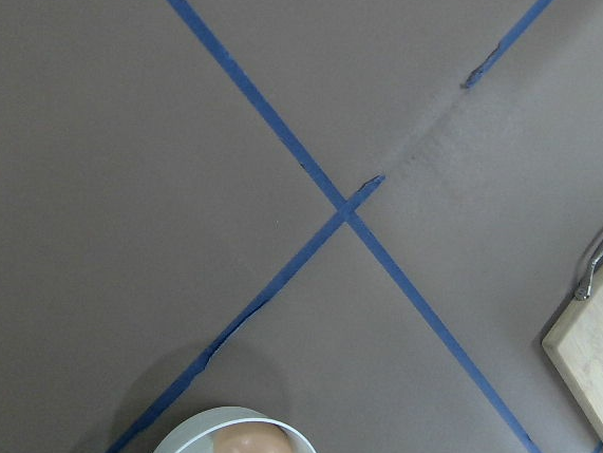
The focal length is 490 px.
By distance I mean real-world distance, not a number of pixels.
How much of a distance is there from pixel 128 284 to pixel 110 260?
0.060 ft

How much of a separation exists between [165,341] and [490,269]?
274 mm

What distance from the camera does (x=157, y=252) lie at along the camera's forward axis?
306mm

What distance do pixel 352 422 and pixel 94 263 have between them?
223 mm

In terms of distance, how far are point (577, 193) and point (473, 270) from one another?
0.140 m

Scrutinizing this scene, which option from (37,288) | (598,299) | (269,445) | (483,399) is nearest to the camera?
(37,288)

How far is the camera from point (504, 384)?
1.448 feet

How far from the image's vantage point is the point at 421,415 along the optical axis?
0.404 m

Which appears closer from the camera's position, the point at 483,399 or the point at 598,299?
the point at 483,399

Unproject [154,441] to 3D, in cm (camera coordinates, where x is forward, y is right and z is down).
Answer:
(31.7, -9.4, 13.8)

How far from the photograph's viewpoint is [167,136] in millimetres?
302

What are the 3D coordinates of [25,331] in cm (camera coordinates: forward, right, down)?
(28.1, -15.7, 5.9)

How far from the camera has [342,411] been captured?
14.65 inches

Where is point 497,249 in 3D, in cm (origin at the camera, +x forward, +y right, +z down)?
(42.3, 17.0, 2.0)

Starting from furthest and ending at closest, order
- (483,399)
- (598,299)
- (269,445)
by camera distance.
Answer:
1. (598,299)
2. (483,399)
3. (269,445)

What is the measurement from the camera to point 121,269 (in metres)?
0.299

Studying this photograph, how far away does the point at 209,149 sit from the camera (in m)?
0.314

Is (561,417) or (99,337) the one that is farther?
(561,417)

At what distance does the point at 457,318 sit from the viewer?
0.411 metres

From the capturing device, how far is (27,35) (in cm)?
26.8

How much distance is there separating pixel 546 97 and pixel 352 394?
0.306 meters

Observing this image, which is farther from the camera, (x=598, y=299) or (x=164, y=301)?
(x=598, y=299)

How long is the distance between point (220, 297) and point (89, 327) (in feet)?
0.263
